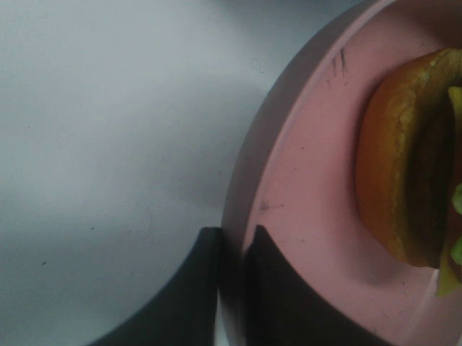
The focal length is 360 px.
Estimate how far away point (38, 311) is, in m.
0.223
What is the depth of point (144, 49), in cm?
23.7
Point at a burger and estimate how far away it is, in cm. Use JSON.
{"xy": [403, 166], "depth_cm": 14.7}
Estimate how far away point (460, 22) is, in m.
0.158
